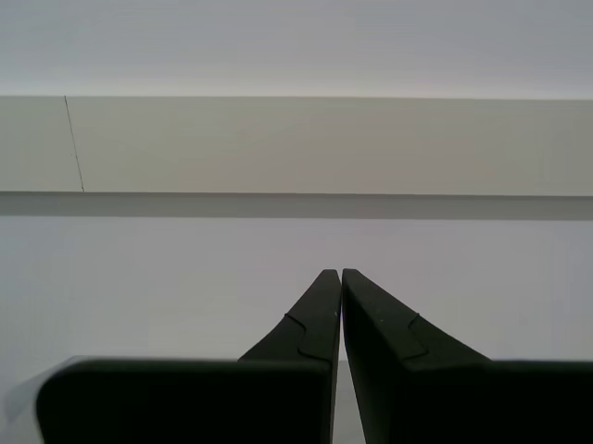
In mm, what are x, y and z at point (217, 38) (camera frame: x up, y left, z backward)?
(201, 93, -387)

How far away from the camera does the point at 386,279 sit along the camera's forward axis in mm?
486

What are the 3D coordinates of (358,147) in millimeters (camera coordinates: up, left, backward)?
(86, -60, -403)

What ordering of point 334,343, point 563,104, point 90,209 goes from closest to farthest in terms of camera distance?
point 334,343 < point 563,104 < point 90,209

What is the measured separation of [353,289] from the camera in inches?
3.49

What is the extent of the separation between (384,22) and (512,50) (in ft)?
0.476

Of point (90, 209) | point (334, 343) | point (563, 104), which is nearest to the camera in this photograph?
point (334, 343)

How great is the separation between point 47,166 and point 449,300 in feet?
1.728

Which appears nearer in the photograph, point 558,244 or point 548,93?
point 548,93

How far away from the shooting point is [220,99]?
37.9cm

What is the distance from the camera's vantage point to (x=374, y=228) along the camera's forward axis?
470mm

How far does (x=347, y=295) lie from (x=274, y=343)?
0.097 feet

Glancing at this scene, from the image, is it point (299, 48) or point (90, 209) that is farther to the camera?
point (90, 209)

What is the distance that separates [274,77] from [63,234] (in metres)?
0.334

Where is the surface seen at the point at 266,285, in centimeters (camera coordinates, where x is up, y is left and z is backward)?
(-8.0, 5.0, -48.6)

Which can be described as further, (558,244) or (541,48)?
(558,244)

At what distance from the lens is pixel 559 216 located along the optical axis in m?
0.465

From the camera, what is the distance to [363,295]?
8.4 centimetres

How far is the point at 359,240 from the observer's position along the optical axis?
473mm

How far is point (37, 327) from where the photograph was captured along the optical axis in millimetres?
494

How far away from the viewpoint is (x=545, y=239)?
473 mm

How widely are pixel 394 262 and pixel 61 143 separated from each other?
419 mm

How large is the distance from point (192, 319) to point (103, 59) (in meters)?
0.334
